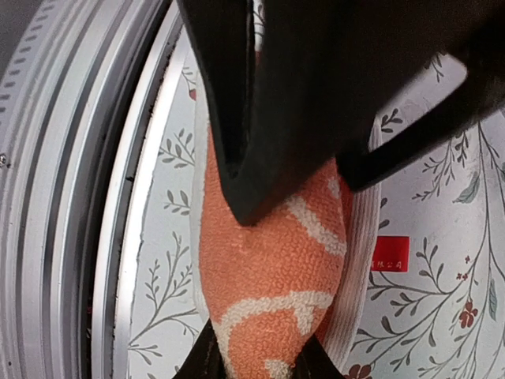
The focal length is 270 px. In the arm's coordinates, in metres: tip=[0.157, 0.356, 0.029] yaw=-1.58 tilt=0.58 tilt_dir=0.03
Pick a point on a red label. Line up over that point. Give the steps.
Red label: pixel (387, 253)
Where the gripper would land: (258, 308)
Offset right in the image ≈ 0.062 m
Offset up in the image ≈ 0.022 m
Image right, in the arm's axes = (cos(yaw), sin(yaw)) = (cos(-1.58), sin(-1.58)) = (-0.009, -1.000)
Image up, in the arm's axes = (-sin(yaw), cos(yaw)) = (1.000, -0.009)
Move = offset right × image right + offset up × image up = 0.062 × (-0.009, -1.000) + 0.022 × (1.000, -0.009) = (0.021, -0.062) m
Goal = tip + move = (0.157, 0.356) + (0.021, -0.062) = (0.178, 0.294) m
Length of the move = √(0.021² + (-0.062)²) = 0.065 m
Lined up to begin with (within 0.02 m)? 0.065 ≥ 0.02, so no
